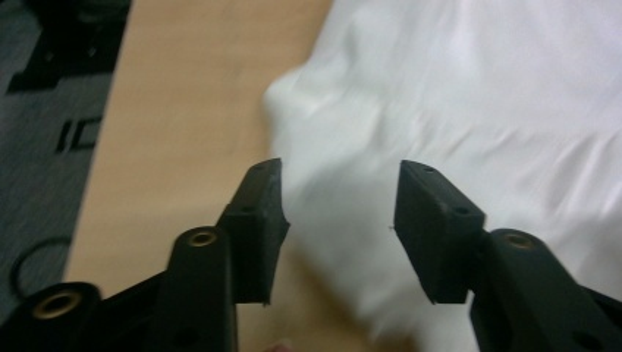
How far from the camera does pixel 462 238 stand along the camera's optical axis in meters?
0.075

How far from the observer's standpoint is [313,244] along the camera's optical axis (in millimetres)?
163

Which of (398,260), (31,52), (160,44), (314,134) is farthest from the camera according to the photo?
(31,52)

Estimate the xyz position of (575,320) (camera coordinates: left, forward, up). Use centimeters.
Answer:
(-4.1, 5.0, -2.3)

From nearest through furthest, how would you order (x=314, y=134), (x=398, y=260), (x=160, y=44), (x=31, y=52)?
(x=398, y=260) < (x=314, y=134) < (x=160, y=44) < (x=31, y=52)

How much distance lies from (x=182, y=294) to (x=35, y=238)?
112.6 centimetres

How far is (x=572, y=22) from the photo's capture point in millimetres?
254

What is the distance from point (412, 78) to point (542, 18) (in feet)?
0.443

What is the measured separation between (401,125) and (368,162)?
0.121 ft

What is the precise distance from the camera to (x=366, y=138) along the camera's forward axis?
19.8cm

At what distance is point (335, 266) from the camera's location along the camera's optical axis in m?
0.157

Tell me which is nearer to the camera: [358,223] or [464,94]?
[358,223]

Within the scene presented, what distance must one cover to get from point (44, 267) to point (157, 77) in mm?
925

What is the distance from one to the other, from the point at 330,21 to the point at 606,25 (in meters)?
0.219

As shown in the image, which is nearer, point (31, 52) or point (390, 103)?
point (390, 103)

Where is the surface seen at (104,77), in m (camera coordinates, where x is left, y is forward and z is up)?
(0.787, 1.205, 0.379)

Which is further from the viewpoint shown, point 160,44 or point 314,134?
point 160,44

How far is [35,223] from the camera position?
90.6 cm

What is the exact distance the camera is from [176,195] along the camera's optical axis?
0.581ft

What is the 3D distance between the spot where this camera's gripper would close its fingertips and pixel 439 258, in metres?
0.044

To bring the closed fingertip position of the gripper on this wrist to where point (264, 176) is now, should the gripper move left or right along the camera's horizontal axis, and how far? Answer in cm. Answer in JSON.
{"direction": "left", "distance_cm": 2.3}

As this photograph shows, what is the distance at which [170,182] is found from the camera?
0.595ft

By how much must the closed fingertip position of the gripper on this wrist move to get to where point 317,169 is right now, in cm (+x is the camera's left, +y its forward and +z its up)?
(0.6, 7.3, 1.1)

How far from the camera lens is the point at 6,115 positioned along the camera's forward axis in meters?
1.110

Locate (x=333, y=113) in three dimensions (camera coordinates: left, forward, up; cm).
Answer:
(-1.5, 20.8, 4.1)

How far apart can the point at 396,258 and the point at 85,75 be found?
4.774 ft

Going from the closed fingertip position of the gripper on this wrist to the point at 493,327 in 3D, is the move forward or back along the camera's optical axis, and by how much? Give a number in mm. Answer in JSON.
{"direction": "back", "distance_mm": 49}
